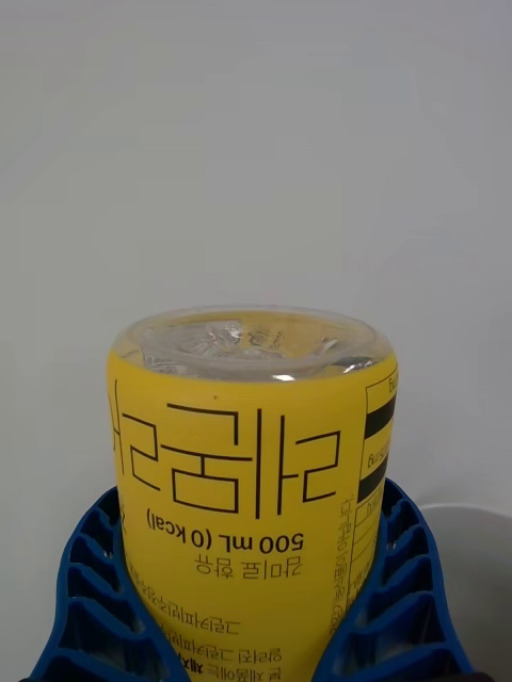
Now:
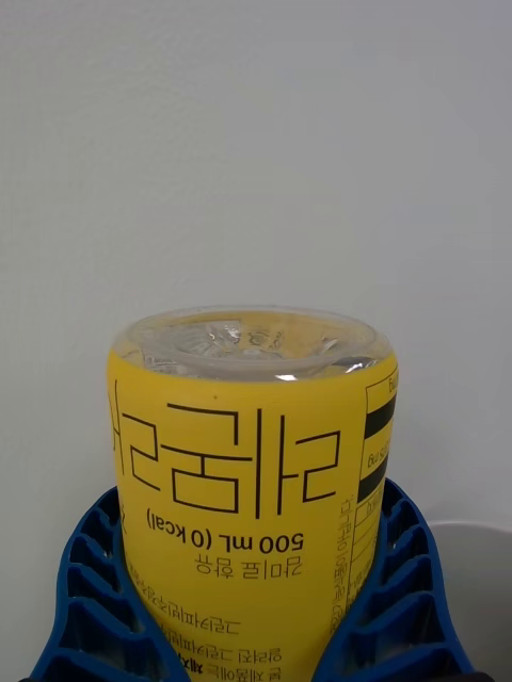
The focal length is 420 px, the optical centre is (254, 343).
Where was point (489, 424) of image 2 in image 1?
[469, 423]
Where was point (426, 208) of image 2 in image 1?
[403, 259]
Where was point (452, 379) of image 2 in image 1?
[434, 390]
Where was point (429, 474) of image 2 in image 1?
[420, 467]
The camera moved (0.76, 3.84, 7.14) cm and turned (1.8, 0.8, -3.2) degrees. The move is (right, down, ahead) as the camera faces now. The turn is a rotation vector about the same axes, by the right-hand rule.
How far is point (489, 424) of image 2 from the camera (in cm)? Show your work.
Same point in image 1: (469, 423)
Lens distortion: small
Corrected for the turn = (469, 423) rotated by (-1.8, -0.8, 3.2) degrees = (458, 448)
Disparity in x = 458 − 489 = -31 px
Pixels from centre = 458 − 254 = 204 px
Depth = (focal length × move right − pixels from centre × move ahead) / disparity = (420 × 0.76 − 204 × 7.14) / (-31) = (319.2 − 1456.56) / (-31) = -1137.36 / (-31) = 36.7 cm
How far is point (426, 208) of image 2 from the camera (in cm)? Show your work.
Same point in image 1: (403, 259)
Lens distortion: small
Corrected for the turn = (403, 259) rotated by (-1.8, -0.8, 3.2) degrees = (400, 281)
Disparity in y = 281 − 208 = 73 px
Pixels from centre = 281 − 343 = -62 px
Depth = (focal length × move down − pixels from centre × move ahead) / disparity = (420 × 3.84 − (-62) × 7.14) / 73 = (1612.8 − (-442.68)) / 73 = 2055.48 / 73 = 28.2 cm
